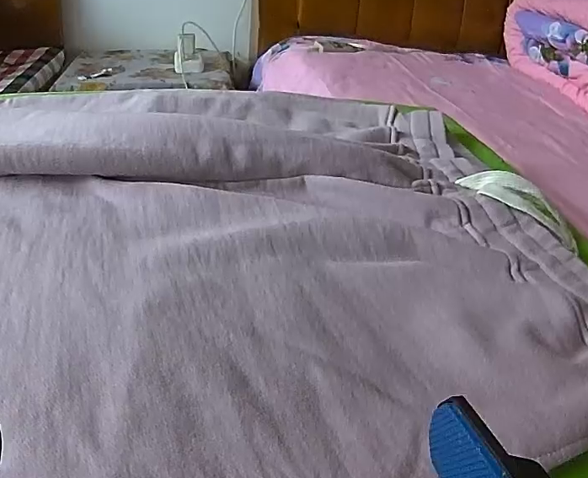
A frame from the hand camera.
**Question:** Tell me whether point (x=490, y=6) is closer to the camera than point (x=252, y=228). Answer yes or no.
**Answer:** no

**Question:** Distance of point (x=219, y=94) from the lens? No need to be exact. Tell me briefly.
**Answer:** 51 centimetres.

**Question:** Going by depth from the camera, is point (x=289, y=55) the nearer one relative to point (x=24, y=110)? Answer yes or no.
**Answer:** no

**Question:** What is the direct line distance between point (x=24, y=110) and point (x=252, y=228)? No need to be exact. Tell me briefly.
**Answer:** About 29 centimetres.

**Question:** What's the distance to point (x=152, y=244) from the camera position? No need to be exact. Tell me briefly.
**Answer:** Maybe 29 centimetres.

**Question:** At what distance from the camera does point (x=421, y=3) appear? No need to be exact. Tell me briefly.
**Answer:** Somewhere near 146 centimetres.

